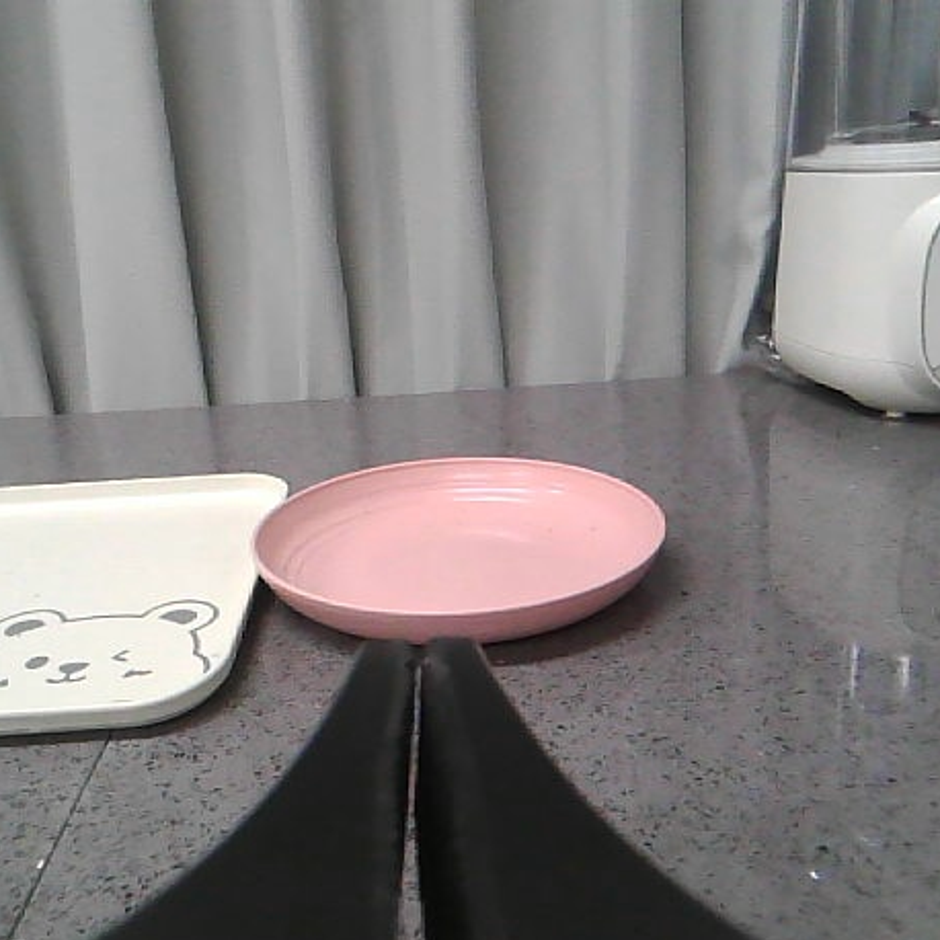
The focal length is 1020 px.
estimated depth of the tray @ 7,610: 47.9cm
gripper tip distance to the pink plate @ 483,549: 39.0cm
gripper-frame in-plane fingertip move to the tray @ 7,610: 18.8cm left; 16.6cm down
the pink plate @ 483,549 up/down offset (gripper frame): 15.2cm down
